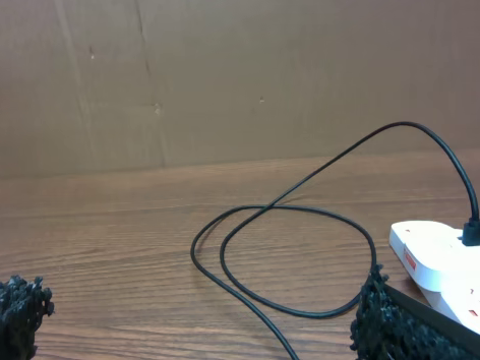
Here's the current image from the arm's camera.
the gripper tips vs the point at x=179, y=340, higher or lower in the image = Higher.
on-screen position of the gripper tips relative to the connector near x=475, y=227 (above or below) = Below.
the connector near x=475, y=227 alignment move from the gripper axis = 22.1 cm to the right; 7.7 cm down.
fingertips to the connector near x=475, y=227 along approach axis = 15.4 cm.
